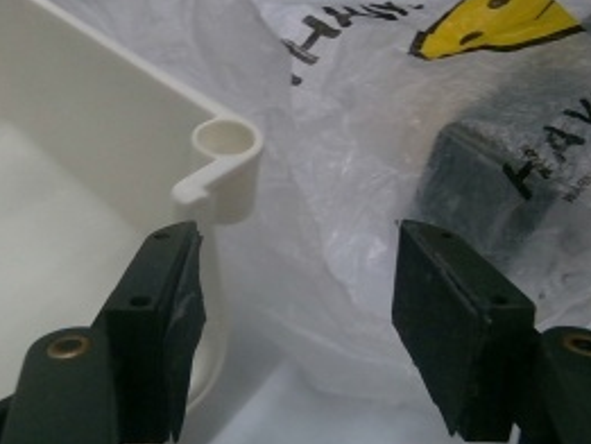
The camera depth at the block at pixel (472,171) is 0.19 m.
Of the pair the spot at (150,1) and the spot at (277,395), the one farther out is the spot at (150,1).
The distance between the lens and the bag at pixel (361,127) is 0.23 m.
The distance from the camera to the spot at (315,141) is 0.23 m.
From the lens, the spot at (463,64) is about 0.22 m away.
The spot at (315,141) and the block at pixel (472,171) are 0.07 m apart.
The camera's distance to the spot at (327,125) comes out to 0.23 m.
